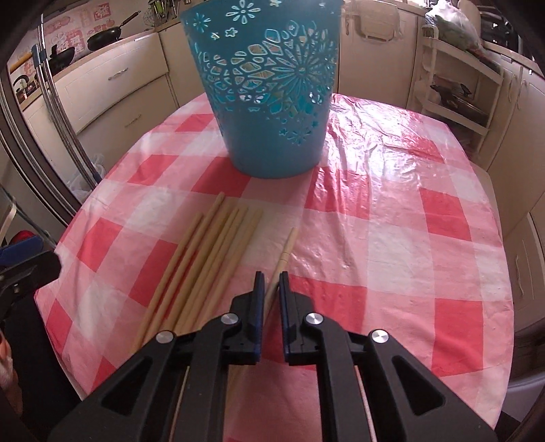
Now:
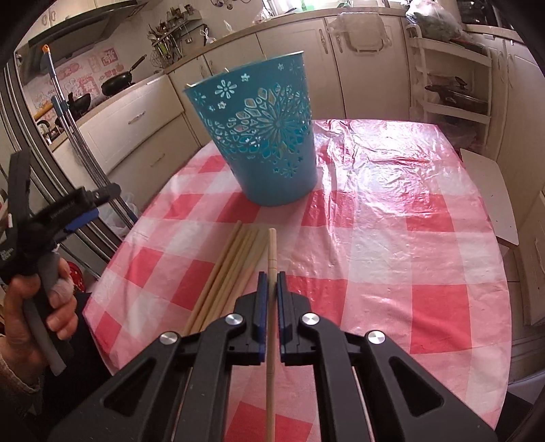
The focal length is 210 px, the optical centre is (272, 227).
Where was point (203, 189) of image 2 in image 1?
[179, 150]
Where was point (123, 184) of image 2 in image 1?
[91, 144]
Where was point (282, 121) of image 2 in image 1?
[307, 70]
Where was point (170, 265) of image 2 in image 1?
[130, 244]
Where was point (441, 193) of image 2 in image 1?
[458, 196]
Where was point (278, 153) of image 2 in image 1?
[291, 110]
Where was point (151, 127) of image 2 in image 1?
[131, 85]
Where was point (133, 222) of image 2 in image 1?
[96, 185]
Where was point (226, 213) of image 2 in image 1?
[205, 181]
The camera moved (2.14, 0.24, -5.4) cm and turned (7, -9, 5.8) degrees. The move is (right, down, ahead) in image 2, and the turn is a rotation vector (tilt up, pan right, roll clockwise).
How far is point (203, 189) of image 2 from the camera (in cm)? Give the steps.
Match in image 1: (179, 150)
Lens distortion: too large to triangulate
Estimated depth ≈ 32.2 cm
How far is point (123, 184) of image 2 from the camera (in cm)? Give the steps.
Match in image 1: (91, 144)
Lens distortion: too large to triangulate
Estimated depth ≈ 98.5 cm
